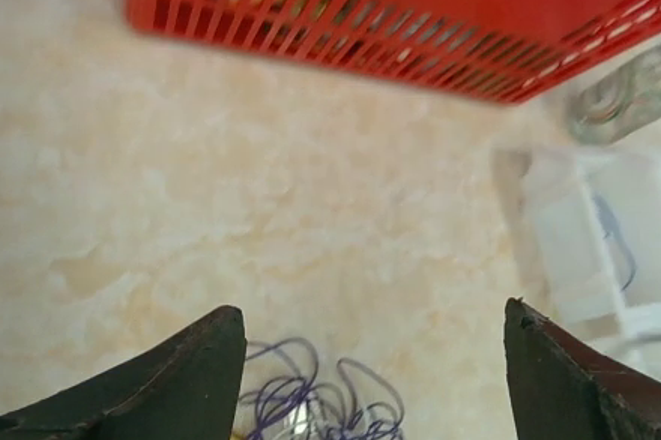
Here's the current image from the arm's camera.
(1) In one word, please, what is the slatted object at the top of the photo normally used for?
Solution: Storage
(2) Would the gripper have to move left or right to meet the red basket at [511, 14]?
Solution: right
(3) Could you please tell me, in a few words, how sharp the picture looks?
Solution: Rather soft and blurry.
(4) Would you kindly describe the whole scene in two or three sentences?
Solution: Two dark gripper fingers reach in from the bottom of the view over a pale, beige mottled surface, with a tangle of purple cord between them. A red slatted basket sits along the top. On the right are a clear, glass-like object and a white, open container with a thin bluish strand inside.
